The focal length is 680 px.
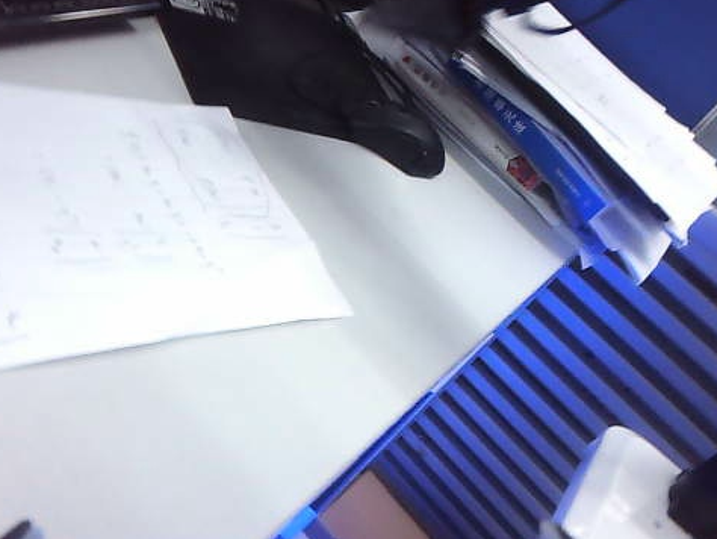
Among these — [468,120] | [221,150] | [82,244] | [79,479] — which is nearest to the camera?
[79,479]

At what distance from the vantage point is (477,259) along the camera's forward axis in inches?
23.22

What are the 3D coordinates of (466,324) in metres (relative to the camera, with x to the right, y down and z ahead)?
(0.081, 0.041, 0.514)

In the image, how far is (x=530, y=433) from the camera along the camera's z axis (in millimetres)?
1140

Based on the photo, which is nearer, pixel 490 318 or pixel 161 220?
pixel 161 220

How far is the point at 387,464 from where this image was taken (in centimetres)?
132.6

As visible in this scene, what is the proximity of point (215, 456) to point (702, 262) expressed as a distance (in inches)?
31.88

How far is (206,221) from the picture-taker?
0.437m

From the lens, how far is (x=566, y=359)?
1072 mm

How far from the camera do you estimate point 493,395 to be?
1165 mm

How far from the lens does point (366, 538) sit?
3.984 feet

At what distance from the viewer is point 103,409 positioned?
1.018 feet

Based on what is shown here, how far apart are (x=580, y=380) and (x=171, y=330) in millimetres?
843

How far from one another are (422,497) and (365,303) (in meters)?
0.939

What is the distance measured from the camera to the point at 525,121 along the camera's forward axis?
69.9cm

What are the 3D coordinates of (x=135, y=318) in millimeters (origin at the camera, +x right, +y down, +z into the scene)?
(-115, 25, 354)

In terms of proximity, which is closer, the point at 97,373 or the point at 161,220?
the point at 97,373

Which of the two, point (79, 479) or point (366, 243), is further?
point (366, 243)

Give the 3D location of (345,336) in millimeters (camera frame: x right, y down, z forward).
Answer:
(-8, 42, 431)

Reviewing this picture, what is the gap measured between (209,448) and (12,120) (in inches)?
9.23

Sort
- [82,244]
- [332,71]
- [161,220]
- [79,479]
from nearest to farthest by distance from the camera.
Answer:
1. [79,479]
2. [82,244]
3. [161,220]
4. [332,71]

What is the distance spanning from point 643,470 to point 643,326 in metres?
0.545

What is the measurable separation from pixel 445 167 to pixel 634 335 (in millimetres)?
483
